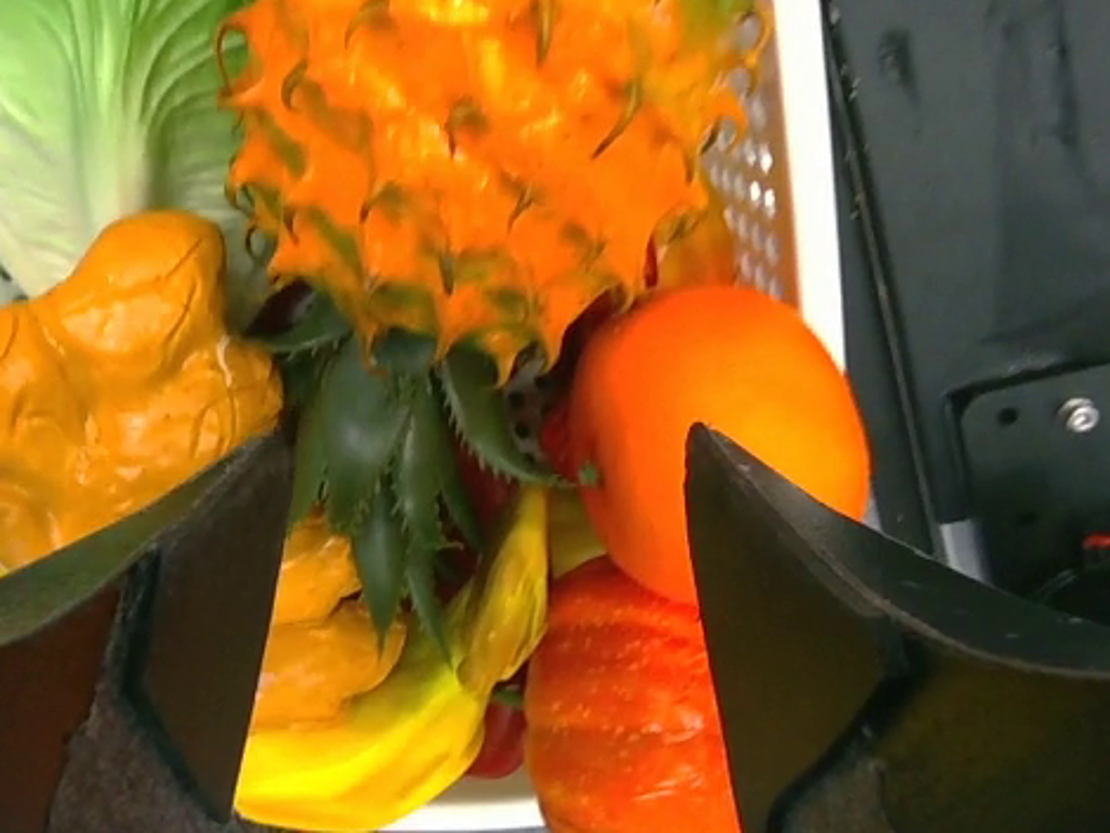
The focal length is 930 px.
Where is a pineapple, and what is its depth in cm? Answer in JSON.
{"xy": [478, 97], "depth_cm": 15.1}
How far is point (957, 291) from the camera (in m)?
0.299
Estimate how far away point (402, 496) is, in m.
0.217
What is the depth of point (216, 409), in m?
0.210
